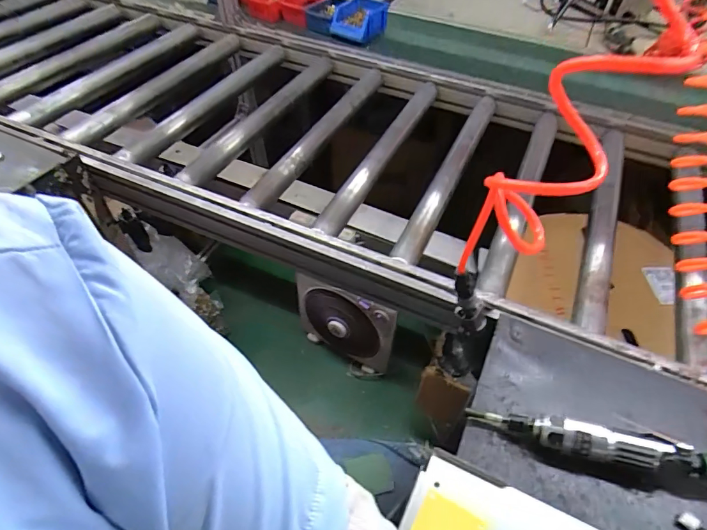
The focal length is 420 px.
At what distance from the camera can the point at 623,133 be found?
0.908 metres

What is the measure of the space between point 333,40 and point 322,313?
2.453 feet

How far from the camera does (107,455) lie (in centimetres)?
16.3

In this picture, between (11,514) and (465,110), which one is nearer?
(11,514)

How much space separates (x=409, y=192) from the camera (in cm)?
155.7

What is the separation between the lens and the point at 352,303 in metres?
1.133

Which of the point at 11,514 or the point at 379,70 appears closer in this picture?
the point at 11,514

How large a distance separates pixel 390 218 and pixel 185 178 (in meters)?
0.462

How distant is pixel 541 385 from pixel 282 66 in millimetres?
1064

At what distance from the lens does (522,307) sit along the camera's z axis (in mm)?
599

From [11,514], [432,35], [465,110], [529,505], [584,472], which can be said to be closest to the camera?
[11,514]

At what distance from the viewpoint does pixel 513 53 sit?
112.2 centimetres

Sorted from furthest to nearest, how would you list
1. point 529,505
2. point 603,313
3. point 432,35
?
1. point 432,35
2. point 603,313
3. point 529,505

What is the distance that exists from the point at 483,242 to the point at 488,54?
0.541 meters

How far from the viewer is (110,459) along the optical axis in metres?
0.164

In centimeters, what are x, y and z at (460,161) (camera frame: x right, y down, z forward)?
(22.4, -21.5, 86.4)

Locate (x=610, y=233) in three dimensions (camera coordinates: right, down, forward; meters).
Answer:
(0.431, -0.053, 0.686)

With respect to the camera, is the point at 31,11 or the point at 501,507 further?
the point at 31,11

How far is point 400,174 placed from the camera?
155.3 cm

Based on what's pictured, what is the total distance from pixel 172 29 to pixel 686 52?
137.4cm

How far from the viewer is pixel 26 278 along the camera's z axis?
0.163 meters

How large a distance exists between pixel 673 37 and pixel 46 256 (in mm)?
1319

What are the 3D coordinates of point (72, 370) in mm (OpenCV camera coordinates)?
(-101, 38, 159)
